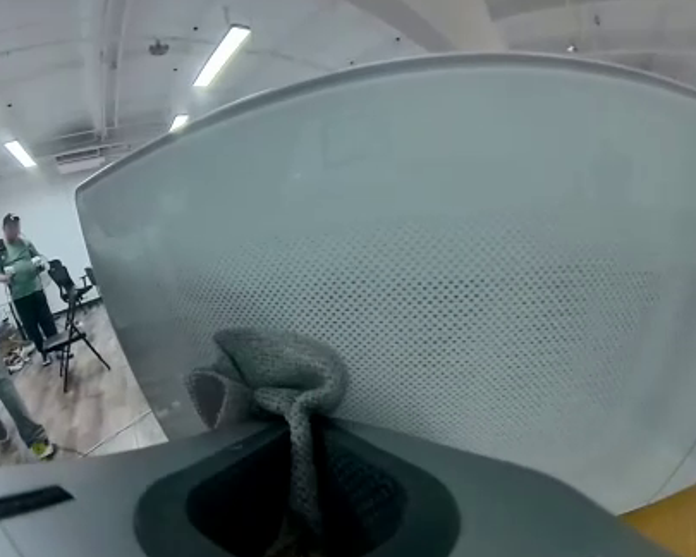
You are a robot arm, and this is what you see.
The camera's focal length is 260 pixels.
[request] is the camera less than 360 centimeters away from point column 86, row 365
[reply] Yep.
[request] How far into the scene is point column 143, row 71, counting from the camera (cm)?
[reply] 254.4 centimeters.
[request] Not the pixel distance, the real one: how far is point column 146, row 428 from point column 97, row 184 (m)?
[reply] 1.711 meters.
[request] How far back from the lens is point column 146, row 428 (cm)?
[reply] 111.3 centimeters.
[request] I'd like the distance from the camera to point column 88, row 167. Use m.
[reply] 3.455 meters.
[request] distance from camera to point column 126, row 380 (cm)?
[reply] 153.8 centimeters.
